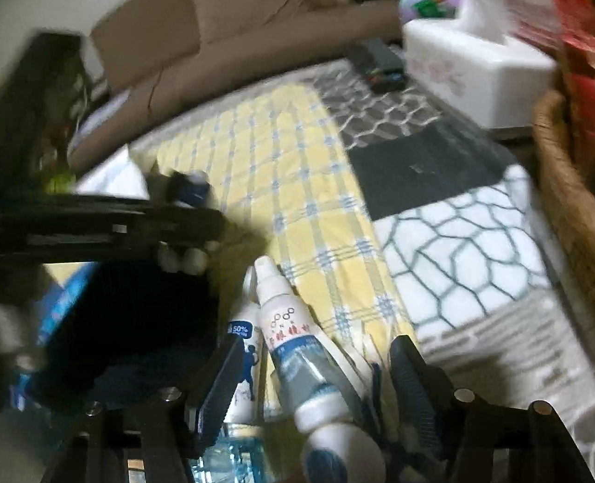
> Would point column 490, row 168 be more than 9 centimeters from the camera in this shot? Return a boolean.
true
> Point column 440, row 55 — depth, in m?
0.212 meters
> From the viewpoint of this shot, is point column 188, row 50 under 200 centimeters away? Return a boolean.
true
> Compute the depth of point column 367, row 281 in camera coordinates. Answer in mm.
176 millimeters
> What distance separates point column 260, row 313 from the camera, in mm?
166 millimeters
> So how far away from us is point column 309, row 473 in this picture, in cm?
10.2 centimeters
